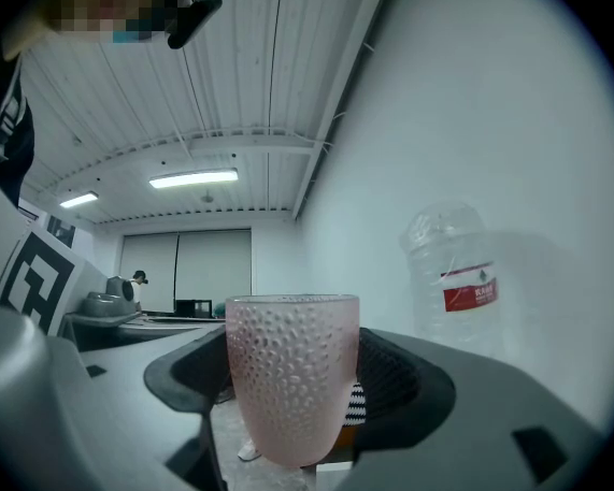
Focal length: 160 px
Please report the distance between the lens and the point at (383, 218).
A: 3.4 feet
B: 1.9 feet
A: 3.4 feet
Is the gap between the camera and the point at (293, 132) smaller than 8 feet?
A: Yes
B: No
A: Yes
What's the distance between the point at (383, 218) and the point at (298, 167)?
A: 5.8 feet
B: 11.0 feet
A: 5.8 feet
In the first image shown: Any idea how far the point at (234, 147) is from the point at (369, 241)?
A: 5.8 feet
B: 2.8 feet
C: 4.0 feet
A: 5.8 feet
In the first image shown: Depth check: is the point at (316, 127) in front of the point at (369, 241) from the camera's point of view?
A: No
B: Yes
A: No
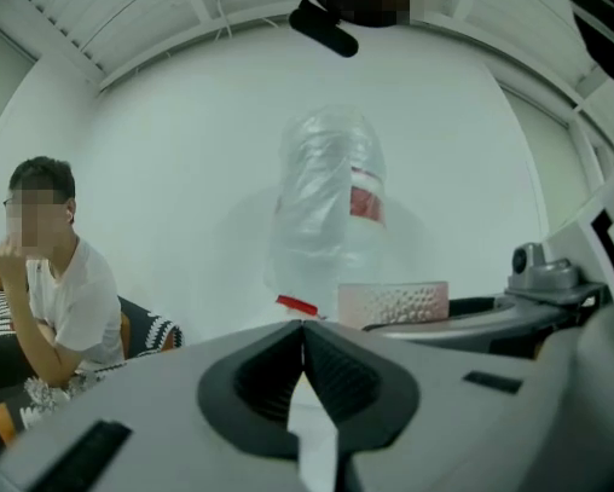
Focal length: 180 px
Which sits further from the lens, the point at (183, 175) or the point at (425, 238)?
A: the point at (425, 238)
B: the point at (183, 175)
B: the point at (183, 175)
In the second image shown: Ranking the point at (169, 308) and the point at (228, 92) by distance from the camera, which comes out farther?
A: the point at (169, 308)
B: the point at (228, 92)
B: the point at (228, 92)
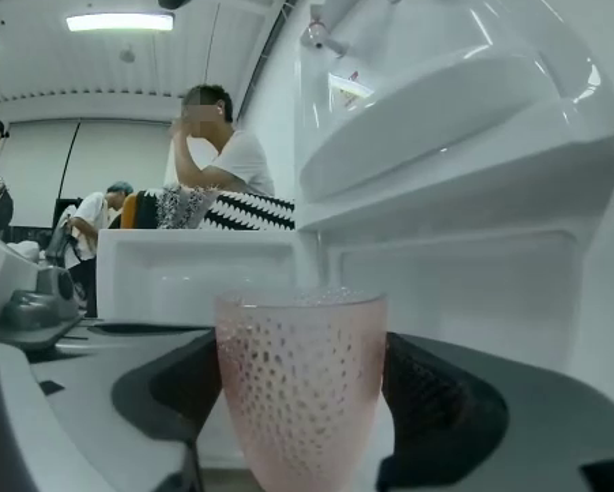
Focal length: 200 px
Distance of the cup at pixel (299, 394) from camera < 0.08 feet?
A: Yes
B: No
B: No
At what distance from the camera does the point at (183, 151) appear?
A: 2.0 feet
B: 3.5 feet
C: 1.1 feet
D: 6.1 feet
A: 2.0 feet
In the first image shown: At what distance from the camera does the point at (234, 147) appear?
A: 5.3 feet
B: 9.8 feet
A: 5.3 feet
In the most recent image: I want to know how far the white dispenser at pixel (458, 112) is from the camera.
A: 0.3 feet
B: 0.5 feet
A: 0.3 feet
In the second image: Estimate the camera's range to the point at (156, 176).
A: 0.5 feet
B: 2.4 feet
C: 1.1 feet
B: 2.4 feet
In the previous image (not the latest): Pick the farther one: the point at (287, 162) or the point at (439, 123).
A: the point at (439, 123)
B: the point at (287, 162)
A: the point at (439, 123)
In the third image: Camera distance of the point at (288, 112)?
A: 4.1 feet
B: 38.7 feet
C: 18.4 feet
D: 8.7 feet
A: 4.1 feet
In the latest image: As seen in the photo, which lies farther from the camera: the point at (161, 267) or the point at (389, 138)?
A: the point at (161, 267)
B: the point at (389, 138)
A: the point at (161, 267)
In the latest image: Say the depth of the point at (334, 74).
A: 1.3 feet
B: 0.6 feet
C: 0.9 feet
C: 0.9 feet
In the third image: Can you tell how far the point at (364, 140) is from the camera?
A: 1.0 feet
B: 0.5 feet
B: 0.5 feet
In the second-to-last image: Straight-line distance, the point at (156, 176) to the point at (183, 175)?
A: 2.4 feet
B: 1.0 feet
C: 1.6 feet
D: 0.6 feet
D: 0.6 feet
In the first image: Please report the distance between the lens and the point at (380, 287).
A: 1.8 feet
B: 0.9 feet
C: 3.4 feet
C: 3.4 feet
